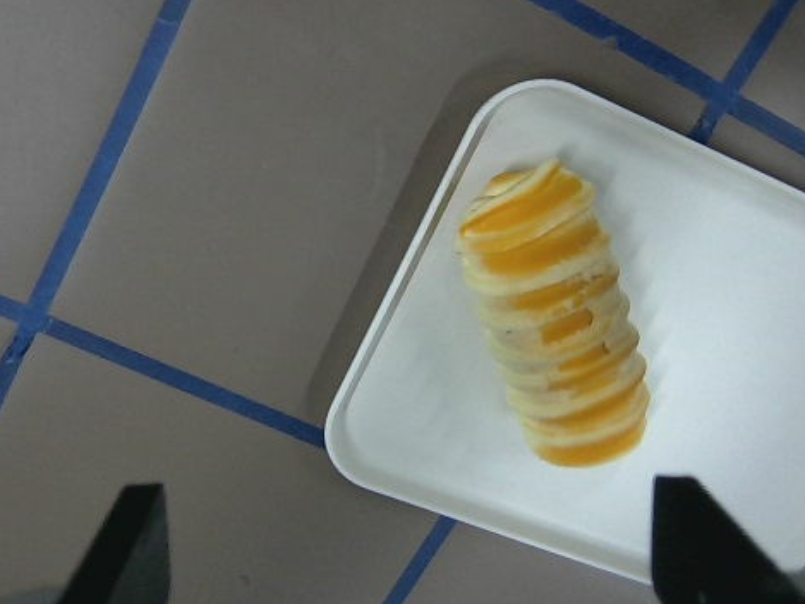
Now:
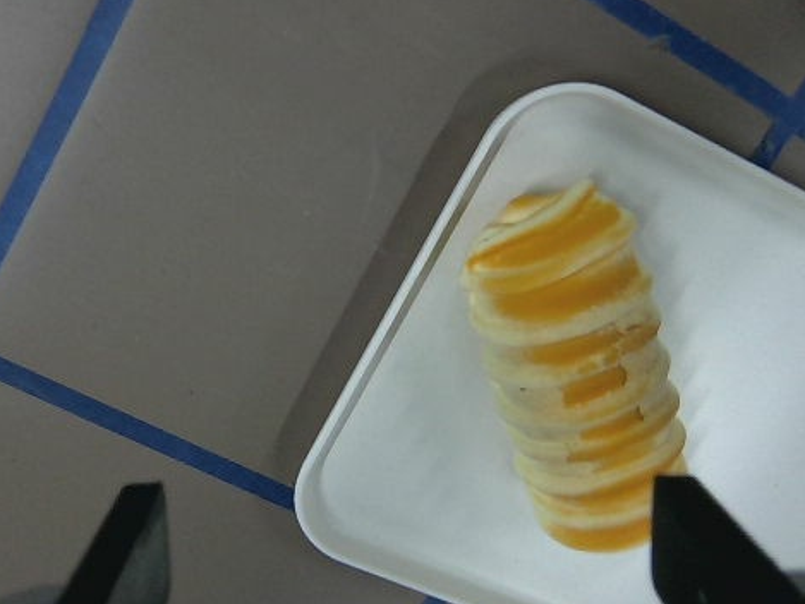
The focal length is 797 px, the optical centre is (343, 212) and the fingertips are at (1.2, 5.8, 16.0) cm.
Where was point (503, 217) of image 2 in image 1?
[487, 191]
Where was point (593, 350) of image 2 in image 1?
[563, 296]
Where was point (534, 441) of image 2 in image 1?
[520, 375]
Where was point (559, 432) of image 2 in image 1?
[540, 365]
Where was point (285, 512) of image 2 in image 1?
[317, 449]
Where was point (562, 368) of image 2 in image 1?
[539, 311]
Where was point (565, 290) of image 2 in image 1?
[539, 248]
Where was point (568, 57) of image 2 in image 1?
[535, 58]
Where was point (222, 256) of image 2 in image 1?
[257, 236]
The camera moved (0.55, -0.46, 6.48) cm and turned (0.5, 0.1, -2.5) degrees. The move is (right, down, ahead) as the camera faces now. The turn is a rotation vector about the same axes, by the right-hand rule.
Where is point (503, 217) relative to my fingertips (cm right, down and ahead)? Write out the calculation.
Same point in image 1: (487, 191)
Lens distortion: small
Corrected for the turn = (487, 191) rotated by (-0.5, -0.1, 2.5) degrees = (486, 204)
Parallax in x = 486 - 503 = -17 px
Pixels from centre = 486 - 343 = 143 px
Depth = (focal length * move right - pixels from centre * move ahead) / parallax = (797 * 0.55 - 143 * 6.48) / (-17) = (438.35 - 926.64) / (-17) = -488.29 / (-17) = 28.7 cm
Right of the camera = (x - centre x) * depth / focal length = (503 - 343) * 28.7 / 797 = 5.8 cm
Down from the camera = (y - centre y) * depth / focal length = (217 - 212) * 28.7 / 797 = 0.2 cm
Offset = (right, down, depth) - fingertips = (5.8, 0.2, 28.7) - (1.2, 5.8, 16.0) = (4.6, -5.6, 12.7) cm
Between the fingers? no
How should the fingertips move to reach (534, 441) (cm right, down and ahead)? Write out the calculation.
Same point in image 1: (520, 375)
Lens distortion: small
Corrected for the turn = (520, 375) rotated by (-0.5, -0.1, 2.5) degrees = (511, 390)
Parallax in y = 390 - 441 = -51 px
Pixels from centre = 390 - 212 = 178 px
Depth = (focal length * move down - pixels from centre * move ahead) / parallax = (797 * (-0.46) - 178 * 6.48) / (-51) = (-366.62 - 1153.44) / (-51) = -1520.06 / (-51) = 29.8 cm
Right of the camera = (x - centre x) * depth / focal length = (534 - 343) * 29.8 / 797 = 7.1 cm
Down from the camera = (y - centre y) * depth / focal length = (441 - 212) * 29.8 / 797 = 8.6 cm
Offset = (right, down, depth) - fingertips = (7.1, 8.6, 29.8) - (1.2, 5.8, 16.0) = (5.9, 2.8, 13.8) cm
Between the fingers? no
